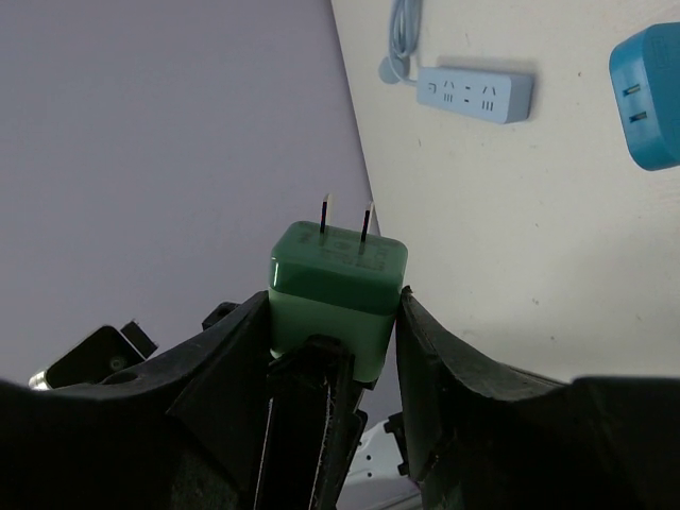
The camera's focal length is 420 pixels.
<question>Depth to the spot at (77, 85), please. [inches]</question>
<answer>27.3 inches.</answer>
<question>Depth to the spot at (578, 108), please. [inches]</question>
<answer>13.6 inches.</answer>
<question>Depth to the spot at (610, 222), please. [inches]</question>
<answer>13.4 inches.</answer>
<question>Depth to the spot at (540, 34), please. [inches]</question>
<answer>14.4 inches.</answer>
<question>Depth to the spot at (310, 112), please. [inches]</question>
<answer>31.8 inches.</answer>
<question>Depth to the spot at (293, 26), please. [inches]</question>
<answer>31.9 inches.</answer>
